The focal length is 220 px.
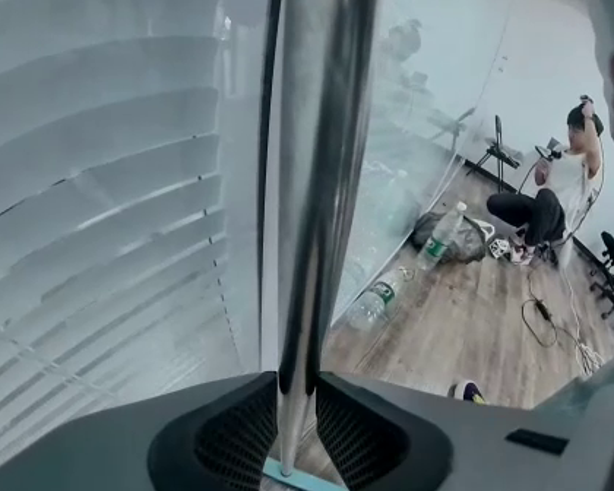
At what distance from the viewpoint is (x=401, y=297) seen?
0.82 meters

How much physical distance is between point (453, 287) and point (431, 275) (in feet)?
0.40

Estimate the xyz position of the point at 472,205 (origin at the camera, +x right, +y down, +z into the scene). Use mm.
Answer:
(1493, -386, 1738)

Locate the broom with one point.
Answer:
[317, 111]

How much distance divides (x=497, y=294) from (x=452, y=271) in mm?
301

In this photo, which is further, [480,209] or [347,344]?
[480,209]

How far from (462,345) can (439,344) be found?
11.6 cm

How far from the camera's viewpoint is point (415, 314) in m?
0.77

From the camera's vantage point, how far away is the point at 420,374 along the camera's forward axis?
1.928ft

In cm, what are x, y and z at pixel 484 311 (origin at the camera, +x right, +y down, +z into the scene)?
(82.4, 29.0, 83.8)

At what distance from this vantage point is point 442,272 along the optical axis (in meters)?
0.98

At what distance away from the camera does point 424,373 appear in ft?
1.94

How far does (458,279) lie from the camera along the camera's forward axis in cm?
96.7

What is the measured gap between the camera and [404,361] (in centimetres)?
61.7

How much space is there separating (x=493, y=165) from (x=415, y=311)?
10.615 ft

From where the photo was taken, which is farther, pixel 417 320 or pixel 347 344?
pixel 417 320

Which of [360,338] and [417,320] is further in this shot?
[417,320]

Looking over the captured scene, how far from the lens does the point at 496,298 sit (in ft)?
3.00
